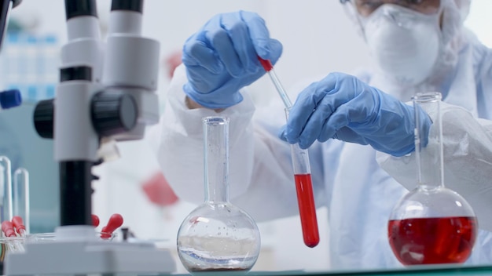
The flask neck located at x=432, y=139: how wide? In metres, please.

0.031 m

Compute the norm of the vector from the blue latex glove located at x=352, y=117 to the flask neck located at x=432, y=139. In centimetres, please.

17.0 cm

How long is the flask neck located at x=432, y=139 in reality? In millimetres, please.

110 mm

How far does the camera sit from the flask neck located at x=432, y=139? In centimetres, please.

109.0 cm

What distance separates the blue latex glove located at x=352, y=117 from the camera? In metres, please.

1.239 m

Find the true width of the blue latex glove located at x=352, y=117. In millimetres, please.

83 mm

